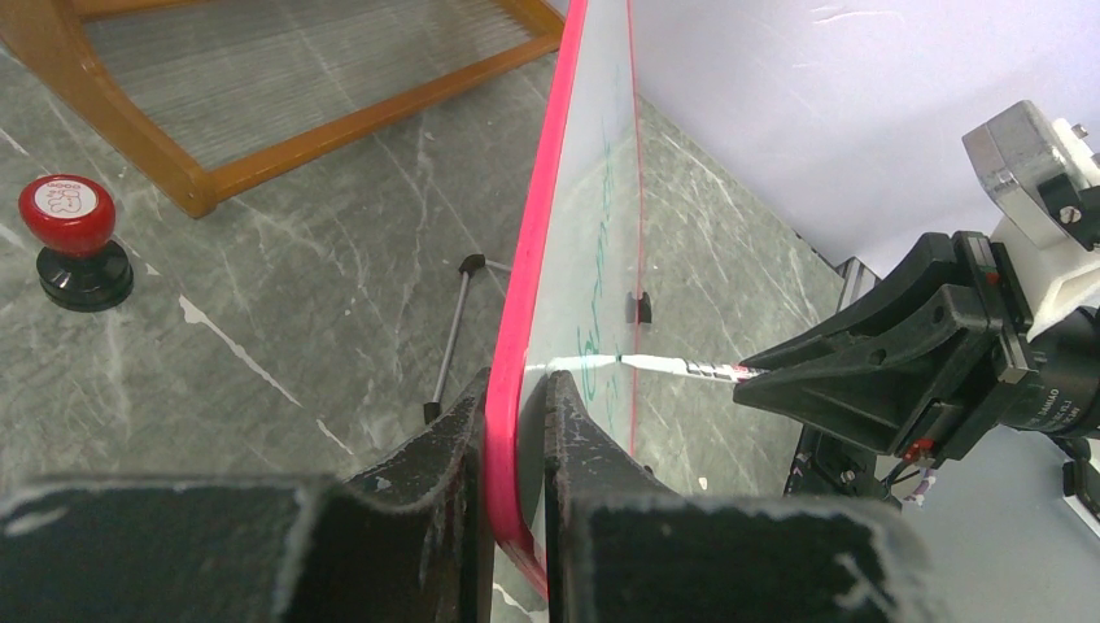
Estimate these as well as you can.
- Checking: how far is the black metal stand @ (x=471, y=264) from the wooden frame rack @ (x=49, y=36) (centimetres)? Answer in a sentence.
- Taking depth into account, the black metal stand @ (x=471, y=264) and the wooden frame rack @ (x=49, y=36) are 28.9 centimeters apart.
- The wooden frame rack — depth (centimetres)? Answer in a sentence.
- In camera coordinates, the wooden frame rack has a depth of 32.6 centimeters.
